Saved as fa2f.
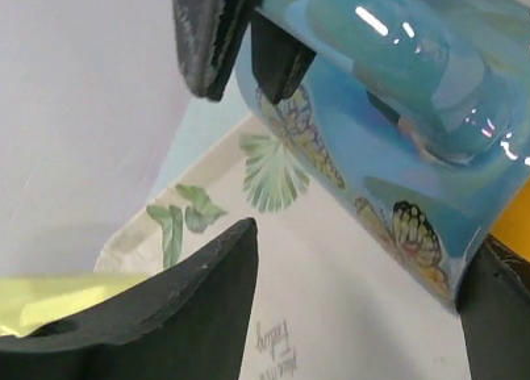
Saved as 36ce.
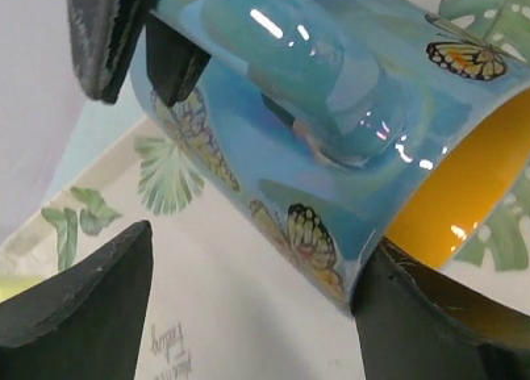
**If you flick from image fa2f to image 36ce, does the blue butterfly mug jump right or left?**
left

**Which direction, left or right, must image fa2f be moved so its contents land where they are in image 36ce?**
left

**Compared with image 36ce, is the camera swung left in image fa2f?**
yes

